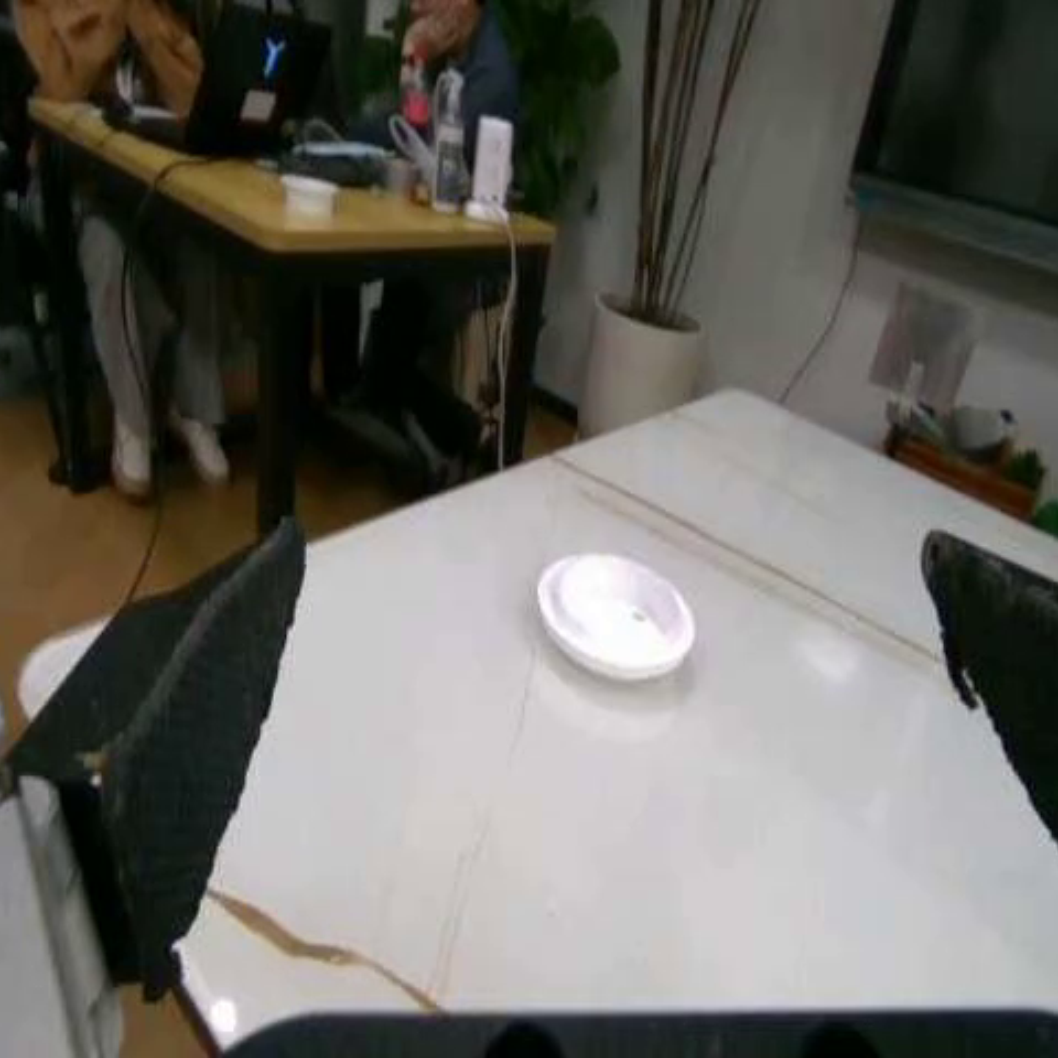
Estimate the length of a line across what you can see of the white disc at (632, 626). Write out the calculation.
True span ≈ 9.1 cm
Endpoints: (538, 579), (688, 654)
Span in pixels = √((688 - 538)² + (654 - 579)²) = 168 px
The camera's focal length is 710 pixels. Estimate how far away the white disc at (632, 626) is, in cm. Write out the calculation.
Depth = focal length × true span / span in pixels = 710 × 9.1 / 168 = 38.5 cm
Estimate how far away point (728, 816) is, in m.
0.33
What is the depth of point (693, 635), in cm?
40.0
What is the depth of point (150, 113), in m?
1.65
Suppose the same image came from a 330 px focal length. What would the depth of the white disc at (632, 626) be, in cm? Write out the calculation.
Depth = focal length × true span / span in pixels = 330 × 9.1 / 168 = 17.9 cm
